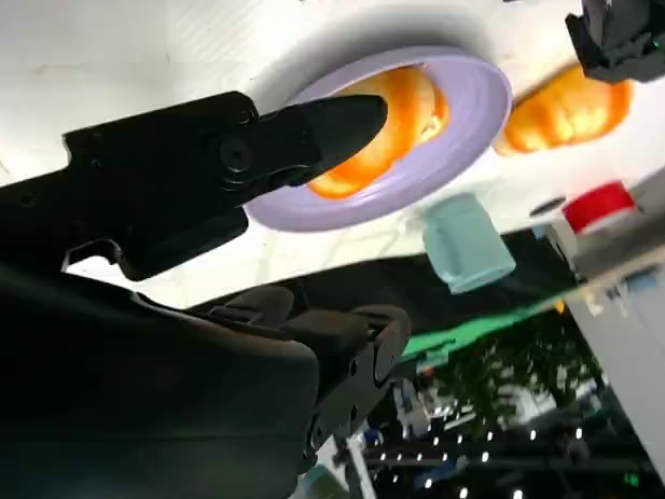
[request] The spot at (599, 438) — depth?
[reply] 400.8 cm
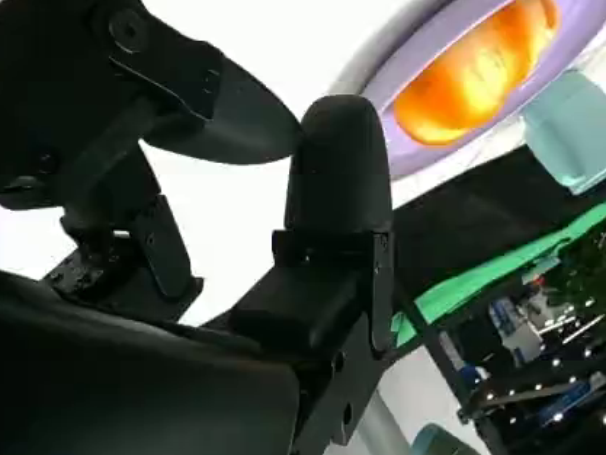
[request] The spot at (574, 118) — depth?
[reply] 50.5 cm
